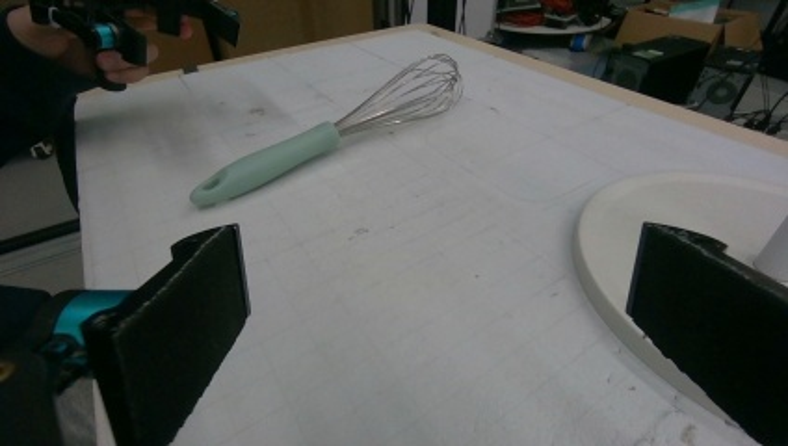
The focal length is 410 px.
- how wide would u say the mint green handle is
- The real-world width of the mint green handle is close to 24 mm.
- Please tell me how long the mint green handle is.
- The maximum extent of the mint green handle is roughly 128 mm.
- Is the whisk nearer to the camera than the mint green handle, or the other way round?
- For the mint green handle versus the whisk, closer to the camera is the mint green handle.
